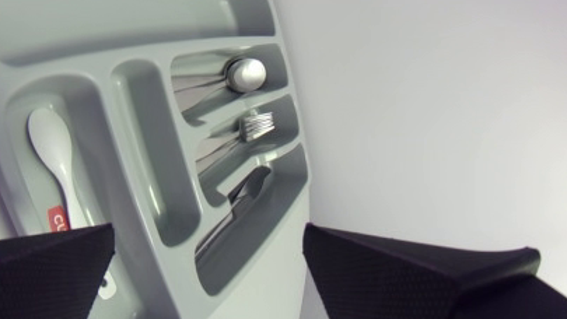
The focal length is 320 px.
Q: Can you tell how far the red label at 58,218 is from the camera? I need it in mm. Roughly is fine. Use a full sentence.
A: The red label at 58,218 lies at roughly 149 mm from the camera.
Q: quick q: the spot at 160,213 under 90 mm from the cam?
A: no
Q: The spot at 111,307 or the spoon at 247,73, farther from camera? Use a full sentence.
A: Given the spot at 111,307 and the spoon at 247,73, the farther one from the lens is the spoon at 247,73.
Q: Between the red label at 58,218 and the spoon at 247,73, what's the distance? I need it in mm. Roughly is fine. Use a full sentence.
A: The spoon at 247,73 lies at a distance from the red label at 58,218 of about 274 mm.
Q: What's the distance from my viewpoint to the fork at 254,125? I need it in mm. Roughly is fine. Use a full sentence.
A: Looking through the camera, the fork at 254,125 is about 390 mm away.
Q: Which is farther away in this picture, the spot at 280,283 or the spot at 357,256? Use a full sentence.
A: Between the spot at 280,283 and the spot at 357,256, the more distant from the lens is the spot at 280,283.
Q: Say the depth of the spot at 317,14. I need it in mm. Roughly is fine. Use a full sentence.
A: Relative to the camera, the spot at 317,14 sits at a depth of 581 mm.
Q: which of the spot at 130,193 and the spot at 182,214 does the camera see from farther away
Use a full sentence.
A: Between the spot at 130,193 and the spot at 182,214, the object deeper in the scene is the spot at 182,214.
